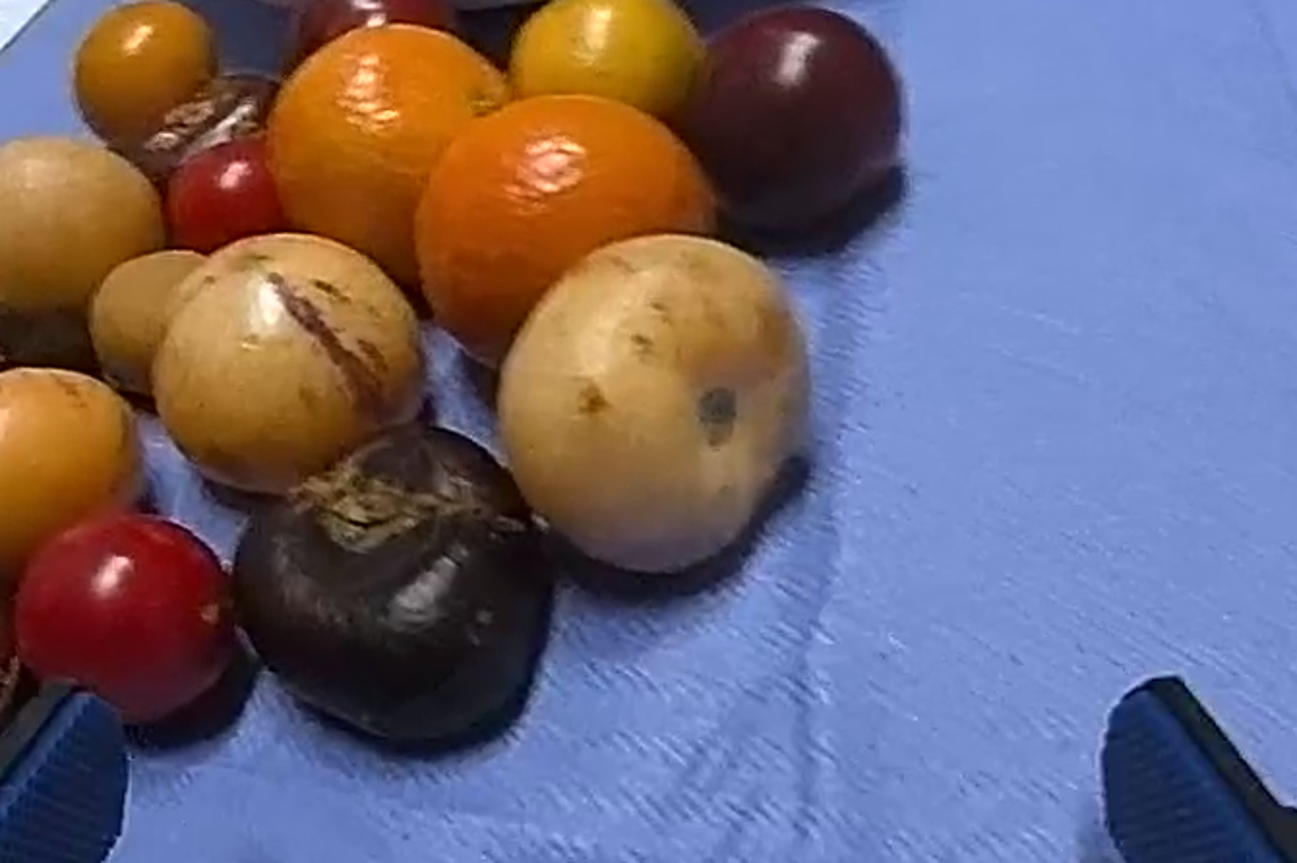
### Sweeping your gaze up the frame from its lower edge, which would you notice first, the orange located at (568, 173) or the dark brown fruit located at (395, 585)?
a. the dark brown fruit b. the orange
a

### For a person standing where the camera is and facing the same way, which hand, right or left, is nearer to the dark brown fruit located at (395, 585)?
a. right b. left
b

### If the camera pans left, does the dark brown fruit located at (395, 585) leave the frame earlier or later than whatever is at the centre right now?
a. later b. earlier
a

